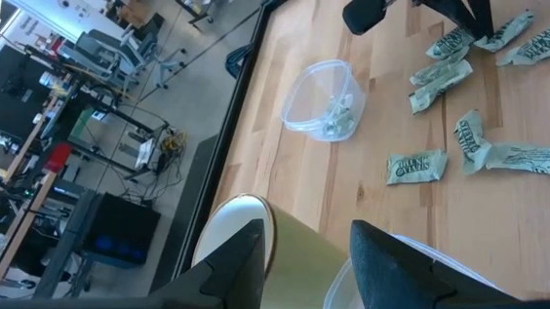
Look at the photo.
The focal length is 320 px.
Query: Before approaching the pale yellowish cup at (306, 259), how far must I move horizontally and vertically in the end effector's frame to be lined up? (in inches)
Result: 0.4in right, 3.2in down.
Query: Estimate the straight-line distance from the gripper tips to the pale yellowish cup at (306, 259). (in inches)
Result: Roughly 5.3in.
